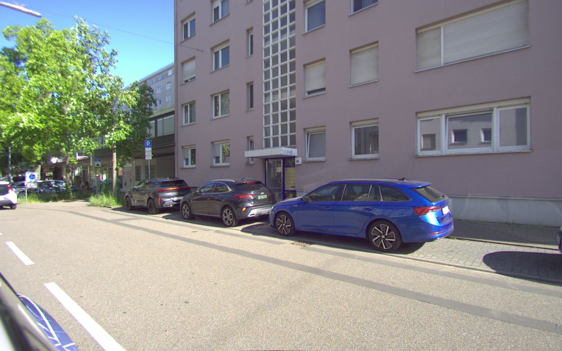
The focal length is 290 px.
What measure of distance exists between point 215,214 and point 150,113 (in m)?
13.3

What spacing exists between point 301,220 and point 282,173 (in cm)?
835

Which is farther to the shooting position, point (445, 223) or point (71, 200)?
point (71, 200)

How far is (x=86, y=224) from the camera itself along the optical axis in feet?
34.0

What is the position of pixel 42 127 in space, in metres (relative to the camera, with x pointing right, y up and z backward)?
(-15.66, 3.10, -19.56)

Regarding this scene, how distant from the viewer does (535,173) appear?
25.3 feet

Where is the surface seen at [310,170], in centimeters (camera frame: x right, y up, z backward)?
(146, 15, -1250)

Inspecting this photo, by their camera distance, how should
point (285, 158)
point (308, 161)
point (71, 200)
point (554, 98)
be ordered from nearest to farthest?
1. point (554, 98)
2. point (308, 161)
3. point (285, 158)
4. point (71, 200)

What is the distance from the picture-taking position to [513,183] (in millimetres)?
8017

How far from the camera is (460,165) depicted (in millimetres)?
8843

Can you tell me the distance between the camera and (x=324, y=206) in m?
6.89

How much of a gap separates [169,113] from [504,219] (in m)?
23.5

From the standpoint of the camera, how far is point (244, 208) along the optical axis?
8.88 metres

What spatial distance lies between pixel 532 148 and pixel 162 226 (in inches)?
439

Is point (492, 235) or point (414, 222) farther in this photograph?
point (492, 235)

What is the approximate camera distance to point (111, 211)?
15.3 m

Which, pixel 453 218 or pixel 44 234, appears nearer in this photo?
pixel 453 218

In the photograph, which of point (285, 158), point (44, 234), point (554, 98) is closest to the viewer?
point (554, 98)

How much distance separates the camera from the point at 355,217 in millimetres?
6371

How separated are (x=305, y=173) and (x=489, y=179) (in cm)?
652

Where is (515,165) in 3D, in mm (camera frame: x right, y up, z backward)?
(6534, 253, -7979)

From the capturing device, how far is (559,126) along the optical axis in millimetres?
7427

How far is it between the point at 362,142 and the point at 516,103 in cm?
581
